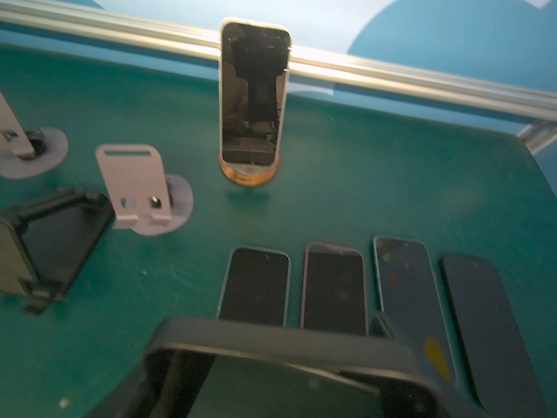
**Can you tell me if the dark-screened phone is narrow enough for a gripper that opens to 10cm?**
yes

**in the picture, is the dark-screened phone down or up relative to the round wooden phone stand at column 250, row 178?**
up

